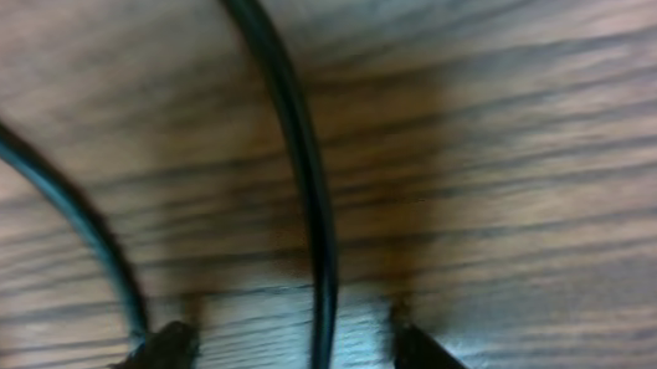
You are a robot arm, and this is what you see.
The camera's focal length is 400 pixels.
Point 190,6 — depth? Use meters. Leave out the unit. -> 0.078
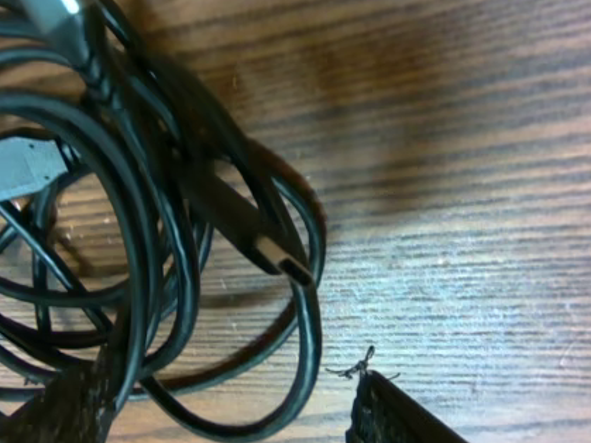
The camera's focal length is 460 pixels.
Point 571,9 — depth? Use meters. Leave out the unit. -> 0.098
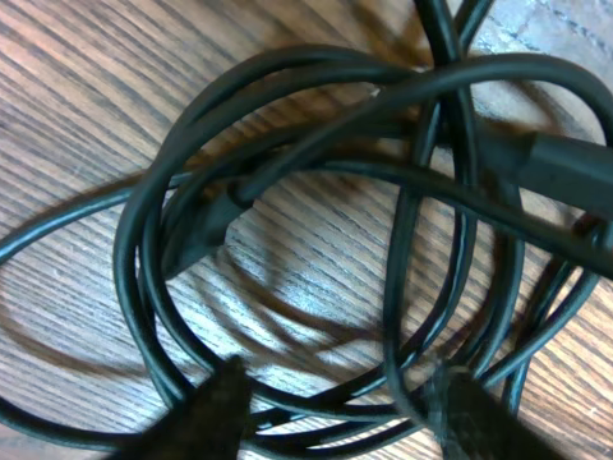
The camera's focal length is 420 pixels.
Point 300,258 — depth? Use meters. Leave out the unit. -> 0.107
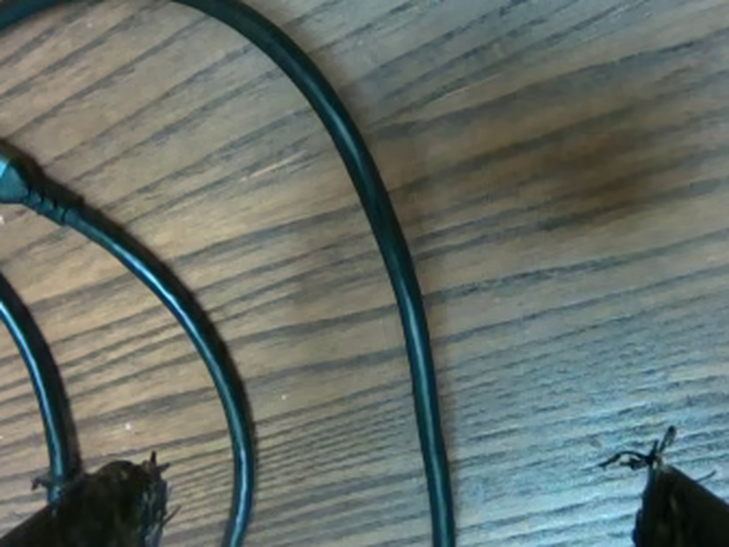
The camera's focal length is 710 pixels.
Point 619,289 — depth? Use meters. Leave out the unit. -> 0.137
